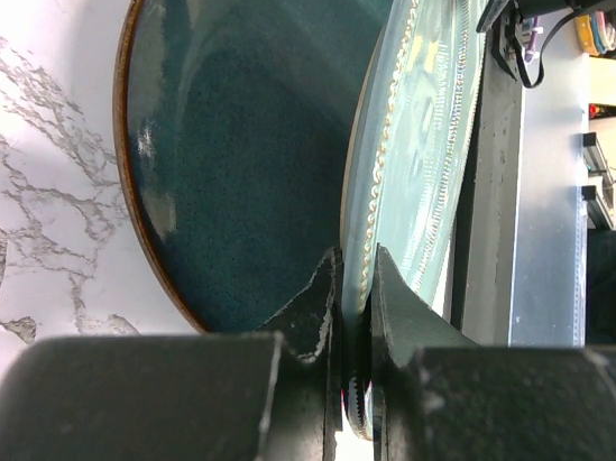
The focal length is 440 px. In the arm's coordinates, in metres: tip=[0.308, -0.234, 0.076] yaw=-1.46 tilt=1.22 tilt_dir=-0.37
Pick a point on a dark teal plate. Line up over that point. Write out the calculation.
Dark teal plate: at (251, 30)
Going straight down, the gripper lands at: (250, 256)
Gap right in the picture ≈ -0.004 m
Gap up in the picture ≈ 0.097 m
Picture right, in the arm's axes = (cos(yaw), sin(yaw)) = (cos(-1.46), sin(-1.46)) = (0.111, -0.994)
Picture up, in the arm's axes = (-sin(yaw), cos(yaw)) = (0.994, 0.111)
Move = gap right × picture right + gap up × picture up = -0.004 × (0.111, -0.994) + 0.097 × (0.994, 0.111) = (0.096, 0.015) m
New position = tip + move = (0.308, -0.234) + (0.096, 0.015) = (0.404, -0.219) m
Length of the move = √(0.096² + 0.015²) = 0.097 m
Lined up before the move (within 0.02 m)? 0.097 ≥ 0.02, so no
